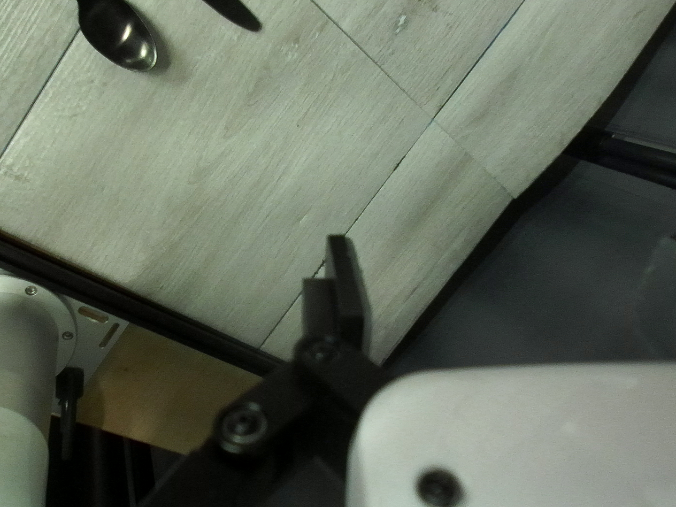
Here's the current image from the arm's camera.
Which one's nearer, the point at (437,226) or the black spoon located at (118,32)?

The black spoon located at (118,32)

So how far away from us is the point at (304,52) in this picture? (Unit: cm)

~44 cm

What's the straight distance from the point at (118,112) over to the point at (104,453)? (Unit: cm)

~73 cm

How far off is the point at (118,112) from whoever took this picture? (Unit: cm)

~40 cm

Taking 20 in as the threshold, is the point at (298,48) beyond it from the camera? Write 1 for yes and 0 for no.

0

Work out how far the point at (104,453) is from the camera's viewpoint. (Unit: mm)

~888 mm

